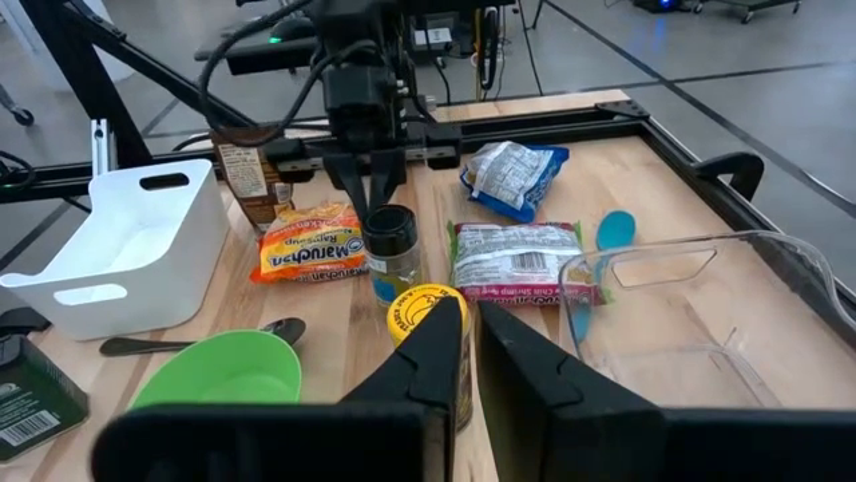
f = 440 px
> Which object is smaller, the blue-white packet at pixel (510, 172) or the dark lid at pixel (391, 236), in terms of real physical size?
the dark lid
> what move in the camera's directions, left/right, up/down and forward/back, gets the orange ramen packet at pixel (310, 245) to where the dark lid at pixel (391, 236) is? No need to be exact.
right 9 cm, up 1 cm, back 11 cm
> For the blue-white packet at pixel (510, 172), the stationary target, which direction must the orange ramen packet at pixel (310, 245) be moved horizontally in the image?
right
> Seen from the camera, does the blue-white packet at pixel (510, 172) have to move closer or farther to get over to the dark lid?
closer
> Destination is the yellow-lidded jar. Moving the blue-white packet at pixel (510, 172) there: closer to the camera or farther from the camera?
closer
